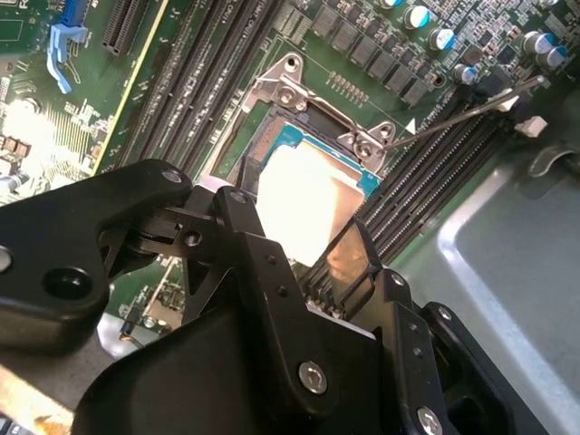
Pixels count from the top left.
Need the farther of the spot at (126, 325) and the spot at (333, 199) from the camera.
spot at (126, 325)
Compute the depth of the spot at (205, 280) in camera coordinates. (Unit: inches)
4.0
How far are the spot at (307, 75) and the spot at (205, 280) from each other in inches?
4.3
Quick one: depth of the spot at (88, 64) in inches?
6.2
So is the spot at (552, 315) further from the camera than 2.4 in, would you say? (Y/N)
Y.
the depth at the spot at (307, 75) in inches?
6.4
